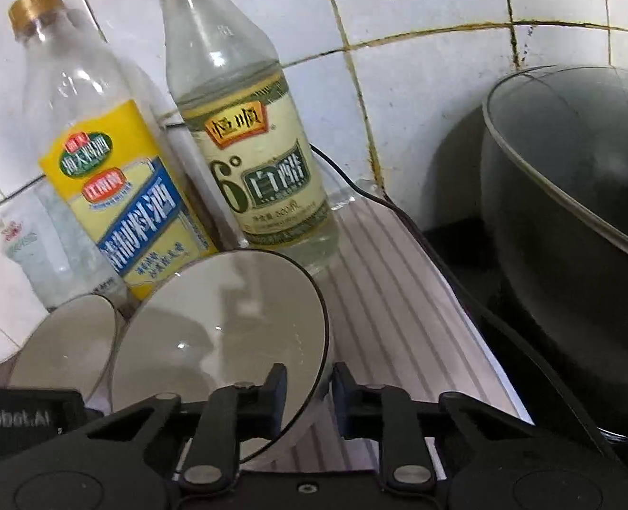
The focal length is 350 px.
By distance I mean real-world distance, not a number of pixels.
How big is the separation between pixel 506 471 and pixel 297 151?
0.644 feet

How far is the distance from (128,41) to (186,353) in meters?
0.206

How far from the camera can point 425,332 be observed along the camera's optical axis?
7.92 inches

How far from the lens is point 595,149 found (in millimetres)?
204

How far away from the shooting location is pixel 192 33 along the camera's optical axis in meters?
0.166

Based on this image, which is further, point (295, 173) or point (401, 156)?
point (401, 156)

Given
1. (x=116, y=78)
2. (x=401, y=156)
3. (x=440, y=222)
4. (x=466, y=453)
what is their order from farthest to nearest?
(x=440, y=222) > (x=401, y=156) > (x=116, y=78) > (x=466, y=453)

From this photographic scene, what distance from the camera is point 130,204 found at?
7.73 inches

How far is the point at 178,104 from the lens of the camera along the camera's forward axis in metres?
0.189

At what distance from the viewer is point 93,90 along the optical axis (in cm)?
16.2

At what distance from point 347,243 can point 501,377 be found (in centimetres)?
15.2

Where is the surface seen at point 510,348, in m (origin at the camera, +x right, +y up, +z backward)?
(0.115, -0.051, -0.179)

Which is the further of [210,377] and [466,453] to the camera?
[210,377]

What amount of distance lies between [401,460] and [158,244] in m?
0.205

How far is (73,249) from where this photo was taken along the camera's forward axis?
24.5 centimetres

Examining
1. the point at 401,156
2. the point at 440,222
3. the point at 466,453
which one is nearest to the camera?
the point at 466,453

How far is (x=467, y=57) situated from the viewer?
0.801ft

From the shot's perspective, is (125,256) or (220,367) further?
(125,256)

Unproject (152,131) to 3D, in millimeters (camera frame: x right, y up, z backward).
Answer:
(-97, 78, -193)

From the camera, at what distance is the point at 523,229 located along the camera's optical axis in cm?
13.8

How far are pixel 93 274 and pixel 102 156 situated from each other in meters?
0.122

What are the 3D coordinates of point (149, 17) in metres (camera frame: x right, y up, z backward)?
(-0.107, 0.162, -0.179)
